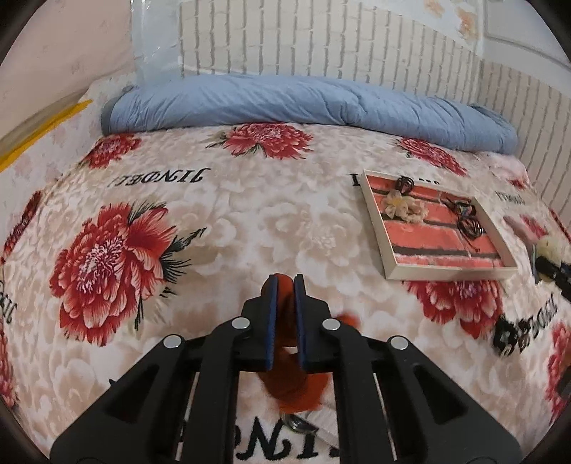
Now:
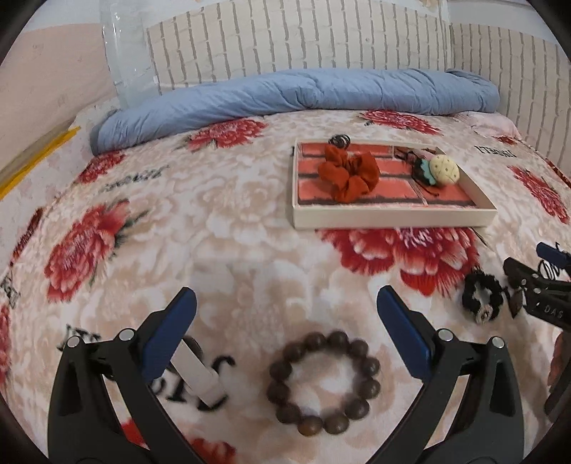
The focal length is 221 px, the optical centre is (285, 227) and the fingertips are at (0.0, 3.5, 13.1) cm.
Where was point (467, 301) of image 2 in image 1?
[496, 342]
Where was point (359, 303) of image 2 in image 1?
[439, 348]
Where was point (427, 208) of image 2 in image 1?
[480, 268]
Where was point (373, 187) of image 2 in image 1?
[434, 237]
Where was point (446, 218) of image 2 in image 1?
[488, 274]
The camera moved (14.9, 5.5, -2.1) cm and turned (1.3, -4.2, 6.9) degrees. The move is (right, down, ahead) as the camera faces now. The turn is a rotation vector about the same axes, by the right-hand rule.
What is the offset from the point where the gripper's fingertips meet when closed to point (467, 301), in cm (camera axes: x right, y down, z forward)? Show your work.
Same point in image 1: (496, 342)
Lens distortion: too large to triangulate
Depth by eye ≈ 16.6 cm
Right of the camera ≈ 19.5 cm
Down from the camera ≈ 8.0 cm
From the fingertips = (right, down, depth) - fingertips = (19.5, 8.0, 16.6) - (0.0, 3.5, 13.1) = (19.5, 4.5, 3.5) cm
Is that point where the fingertips would close? no
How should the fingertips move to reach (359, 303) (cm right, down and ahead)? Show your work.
Same point in image 1: (439, 348)
Lens distortion: too large to triangulate
Depth by eye ≈ 19.8 cm
Right of the camera ≈ 7.2 cm
Down from the camera ≈ 7.5 cm
From the fingertips = (right, down, depth) - fingertips = (7.2, 7.5, 19.8) - (0.0, 3.5, 13.1) = (7.2, 4.0, 6.7) cm
Is that point where the fingertips would close? no
